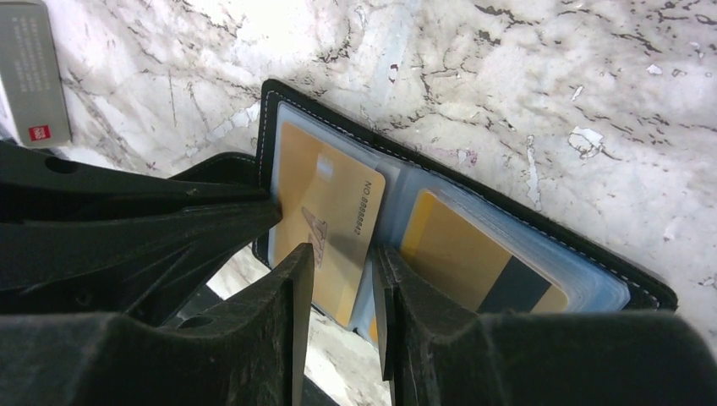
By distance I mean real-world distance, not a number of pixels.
Measure point (x=296, y=28) to point (x=254, y=368), straight line. -> 118 mm
In terms of distance from the camera, by what margin does point (x=123, y=277) exceed point (x=441, y=350)? -> 94 mm
camera to point (x=296, y=28) distance pls -> 136 mm
Need to know how much deeper point (x=358, y=100) is than point (x=254, y=368). -> 68 mm
Is point (x=453, y=253) less than 200 mm out from the lens? (Y/N) -> Y
